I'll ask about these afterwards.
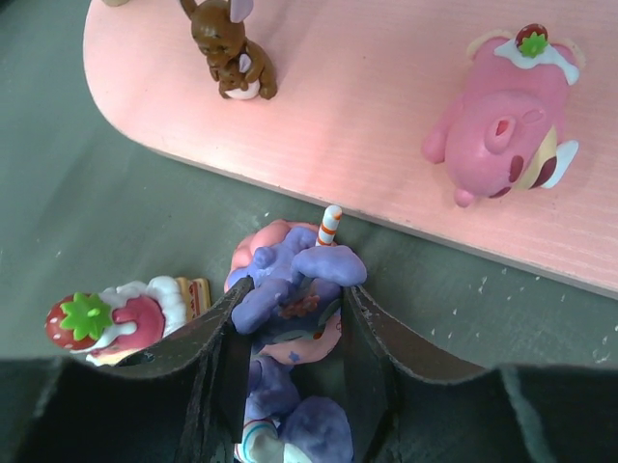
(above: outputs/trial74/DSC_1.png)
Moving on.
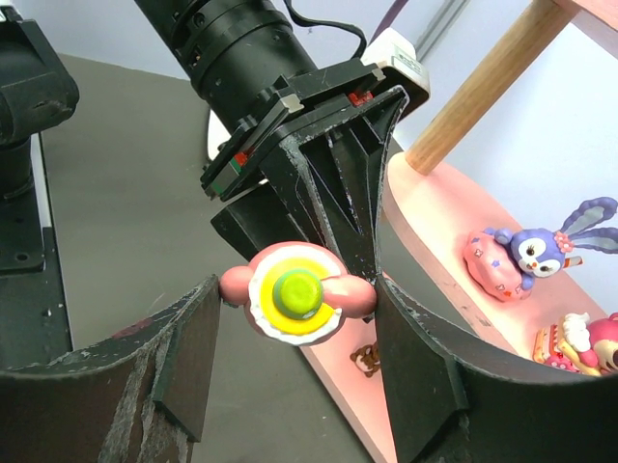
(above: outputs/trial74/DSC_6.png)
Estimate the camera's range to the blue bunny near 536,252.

23.9 cm

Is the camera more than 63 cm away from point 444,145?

no

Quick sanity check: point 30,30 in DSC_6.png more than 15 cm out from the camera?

yes

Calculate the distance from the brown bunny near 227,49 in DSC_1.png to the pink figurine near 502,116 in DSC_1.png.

10.5 cm

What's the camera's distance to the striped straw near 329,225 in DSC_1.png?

13.6 cm

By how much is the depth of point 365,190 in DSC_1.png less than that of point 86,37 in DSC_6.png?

39.6 cm

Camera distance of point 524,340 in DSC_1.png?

15.2 cm

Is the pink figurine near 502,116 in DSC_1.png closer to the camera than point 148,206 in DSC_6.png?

yes

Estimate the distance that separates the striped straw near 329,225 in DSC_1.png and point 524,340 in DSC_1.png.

9.4 cm

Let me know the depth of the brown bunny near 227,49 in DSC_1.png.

15.0 cm

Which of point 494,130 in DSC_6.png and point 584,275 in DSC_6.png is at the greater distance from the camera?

point 494,130 in DSC_6.png

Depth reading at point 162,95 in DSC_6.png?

56.2 cm

